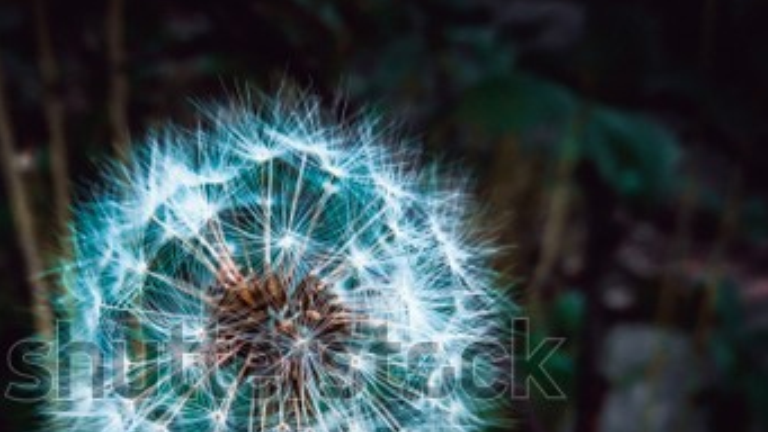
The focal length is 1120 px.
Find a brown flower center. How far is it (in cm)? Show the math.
Pixel: (278, 329)
Edge pixels: (210, 298), (343, 361)
Size in the image = sqrt((343 - 210)**2 + (361 - 298)**2) = 147 px
Actual size ~ 1.5 cm
Depth = focal length * actual size / size in the image = 1120 * 1.5 / 147 = 11.4 cm
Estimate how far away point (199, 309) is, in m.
0.116
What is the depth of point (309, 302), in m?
0.115
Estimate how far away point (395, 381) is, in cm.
12.0
